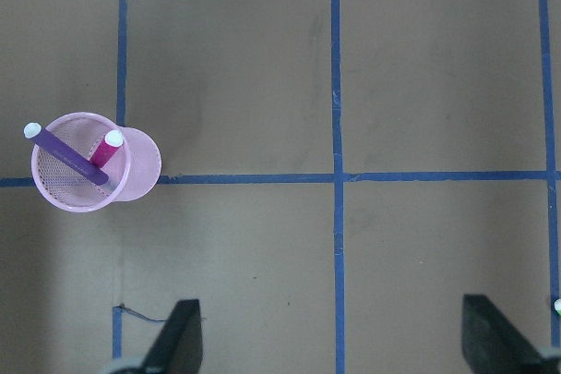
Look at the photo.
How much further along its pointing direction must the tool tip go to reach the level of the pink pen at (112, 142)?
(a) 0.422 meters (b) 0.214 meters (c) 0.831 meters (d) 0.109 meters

(b)

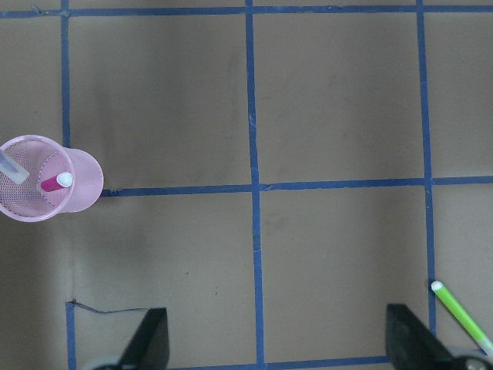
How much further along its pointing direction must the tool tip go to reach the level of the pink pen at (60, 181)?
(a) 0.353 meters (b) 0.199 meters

(b)

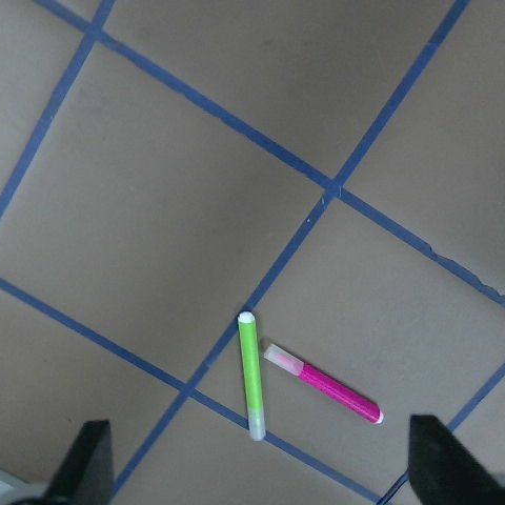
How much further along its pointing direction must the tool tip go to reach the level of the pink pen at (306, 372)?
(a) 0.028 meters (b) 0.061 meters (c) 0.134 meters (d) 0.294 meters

(d)

